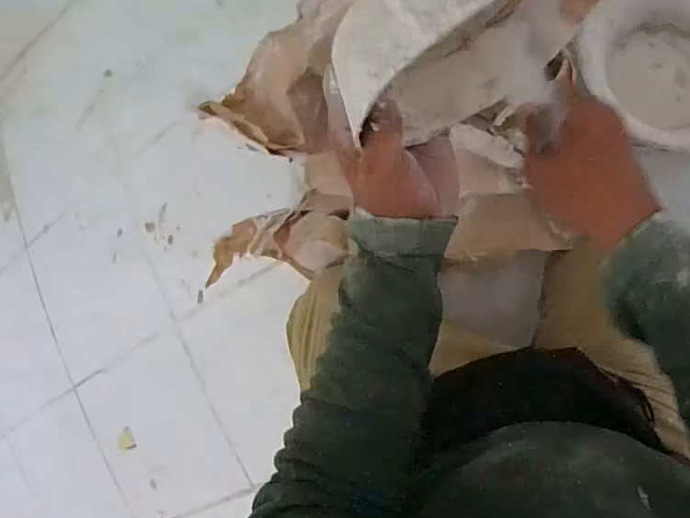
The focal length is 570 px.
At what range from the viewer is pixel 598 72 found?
598 millimetres

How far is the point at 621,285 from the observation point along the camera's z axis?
302 mm

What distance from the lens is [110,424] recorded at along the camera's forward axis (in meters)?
0.980

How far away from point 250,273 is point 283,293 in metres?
0.069

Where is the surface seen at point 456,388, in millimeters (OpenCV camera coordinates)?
(94, 111, 473)

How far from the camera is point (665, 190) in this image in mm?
728

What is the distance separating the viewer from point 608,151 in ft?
1.005

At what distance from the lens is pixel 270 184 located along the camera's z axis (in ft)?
2.924

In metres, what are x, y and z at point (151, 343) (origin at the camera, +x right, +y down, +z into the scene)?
(-0.344, 0.140, 0.954)

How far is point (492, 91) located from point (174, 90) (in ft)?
2.350

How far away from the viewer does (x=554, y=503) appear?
29.9 centimetres

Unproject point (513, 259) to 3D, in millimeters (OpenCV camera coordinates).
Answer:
(197, 0, 651)

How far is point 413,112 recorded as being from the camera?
35.9cm

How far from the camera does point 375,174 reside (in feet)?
1.033
